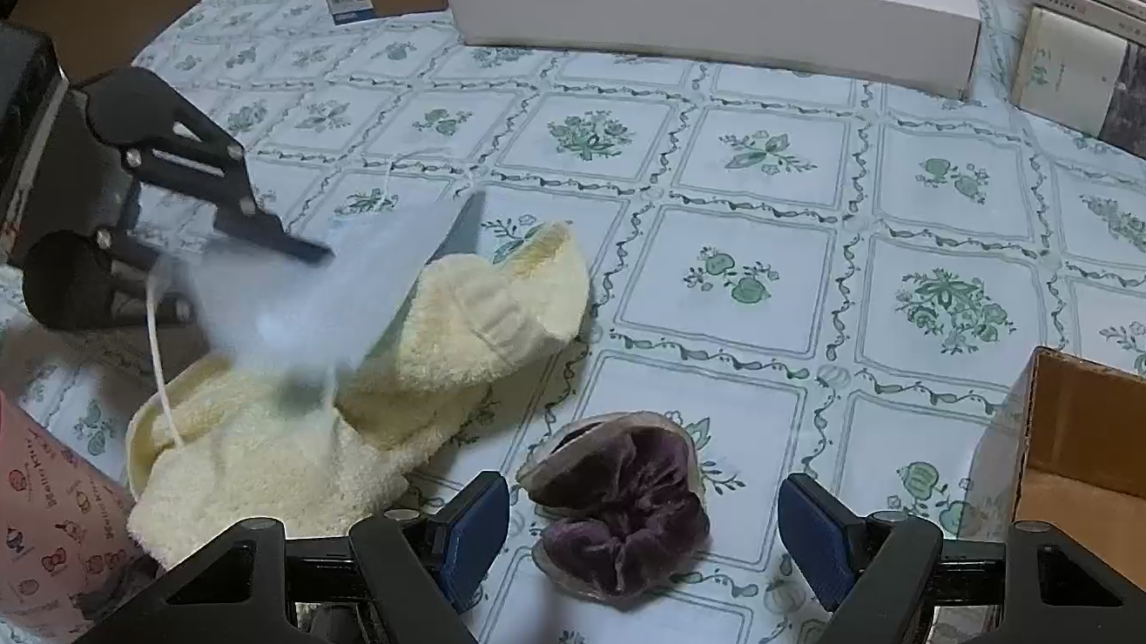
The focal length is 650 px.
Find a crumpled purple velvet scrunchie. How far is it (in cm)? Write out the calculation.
Position in the image: (624, 525)
Opposite edges: (598, 417), (634, 601)
Size in pixels = sqrt((634 - 598)^2 + (601 - 417)^2) = 187 px
Physical size: about 5.9 cm
Distance from the camera = focal length * physical size / size in pixels = 650 * 5.9 / 187 = 20.5 cm
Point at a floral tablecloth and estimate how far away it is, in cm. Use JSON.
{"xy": [820, 268], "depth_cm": 27.9}
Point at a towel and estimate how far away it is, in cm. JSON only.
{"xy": [315, 442], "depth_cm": 17.8}
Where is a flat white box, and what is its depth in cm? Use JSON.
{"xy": [716, 7], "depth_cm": 36.3}
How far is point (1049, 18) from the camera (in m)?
0.298
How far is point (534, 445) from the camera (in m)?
0.243
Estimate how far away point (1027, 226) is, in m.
0.279
